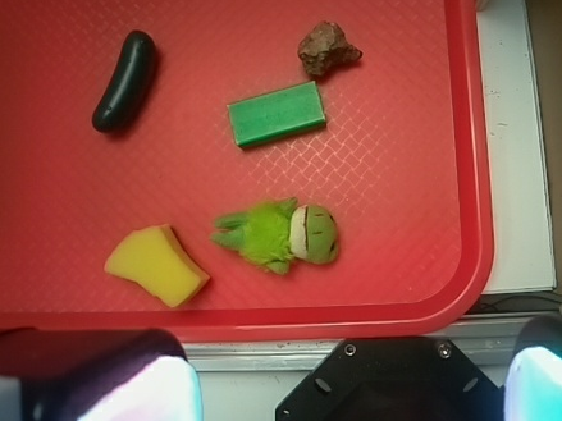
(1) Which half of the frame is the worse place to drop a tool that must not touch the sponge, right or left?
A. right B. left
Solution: B. left
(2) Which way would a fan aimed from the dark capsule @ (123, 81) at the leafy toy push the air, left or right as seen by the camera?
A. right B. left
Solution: A. right
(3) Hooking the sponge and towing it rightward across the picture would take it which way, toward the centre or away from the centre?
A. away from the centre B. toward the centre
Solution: B. toward the centre
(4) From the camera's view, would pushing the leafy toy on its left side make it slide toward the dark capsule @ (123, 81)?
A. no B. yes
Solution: A. no
